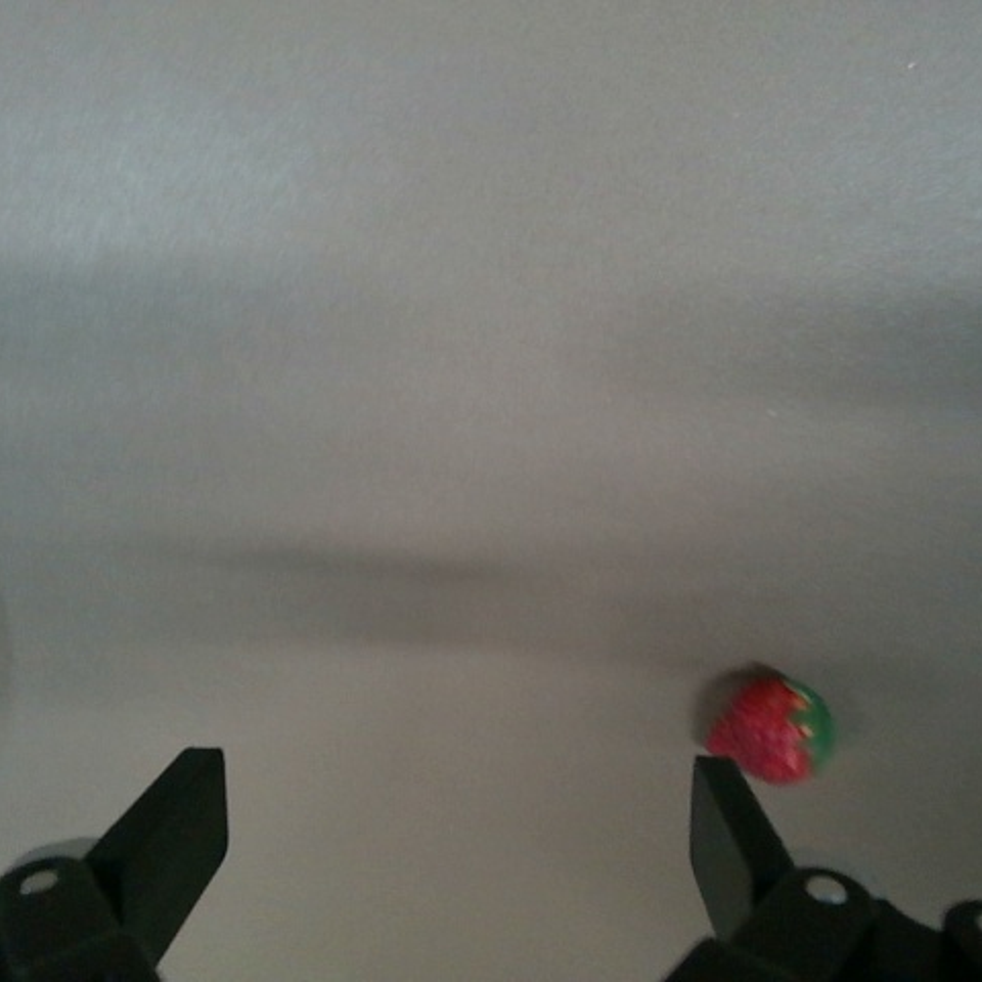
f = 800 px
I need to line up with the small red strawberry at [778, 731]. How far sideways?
Right 3.6 inches
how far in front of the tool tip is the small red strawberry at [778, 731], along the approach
About 2.9 inches
